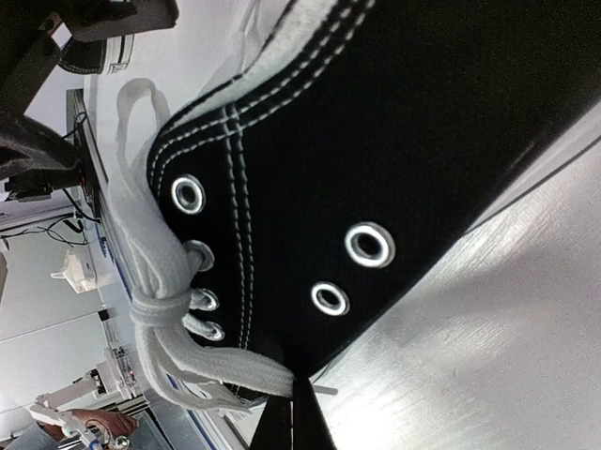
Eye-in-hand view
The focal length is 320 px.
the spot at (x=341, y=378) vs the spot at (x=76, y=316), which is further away The spot at (x=76, y=316)
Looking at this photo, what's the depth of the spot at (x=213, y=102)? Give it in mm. 60 millimetres
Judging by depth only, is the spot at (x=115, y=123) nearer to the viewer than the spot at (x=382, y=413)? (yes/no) No
